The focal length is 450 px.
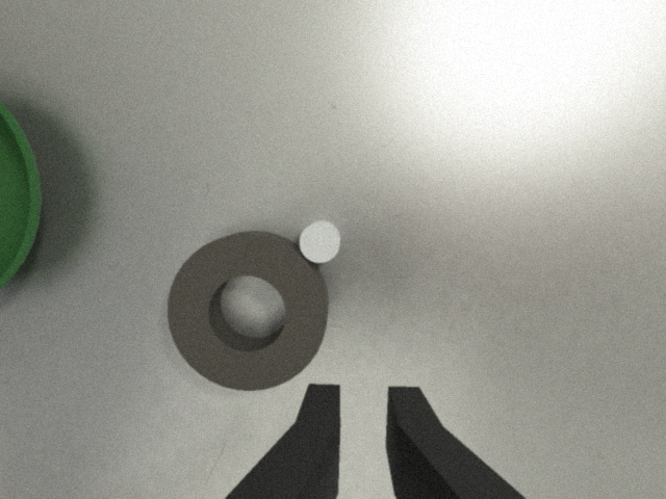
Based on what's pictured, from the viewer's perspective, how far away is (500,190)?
196mm

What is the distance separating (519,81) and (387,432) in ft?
0.498

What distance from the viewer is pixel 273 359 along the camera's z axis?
7.35 inches

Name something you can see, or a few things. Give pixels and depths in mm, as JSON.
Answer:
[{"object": "cap", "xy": [319, 241], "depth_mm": 181}]

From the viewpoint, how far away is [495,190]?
0.642 feet

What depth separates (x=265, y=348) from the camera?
0.186 metres

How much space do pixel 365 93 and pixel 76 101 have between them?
0.411 ft

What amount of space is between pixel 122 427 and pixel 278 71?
0.585 ft

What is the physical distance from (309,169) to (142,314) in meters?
0.101

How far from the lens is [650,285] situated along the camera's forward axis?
0.653 feet

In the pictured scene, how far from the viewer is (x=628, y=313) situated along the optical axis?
0.658 feet

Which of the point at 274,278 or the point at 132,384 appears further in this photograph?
the point at 132,384

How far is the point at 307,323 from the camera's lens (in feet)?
0.606

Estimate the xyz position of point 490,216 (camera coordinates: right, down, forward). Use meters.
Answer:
(0.069, -0.014, 0.197)

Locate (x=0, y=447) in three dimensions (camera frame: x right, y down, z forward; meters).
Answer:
(-0.158, 0.094, 0.214)

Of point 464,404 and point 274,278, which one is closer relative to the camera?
point 274,278

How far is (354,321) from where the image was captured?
20.4cm
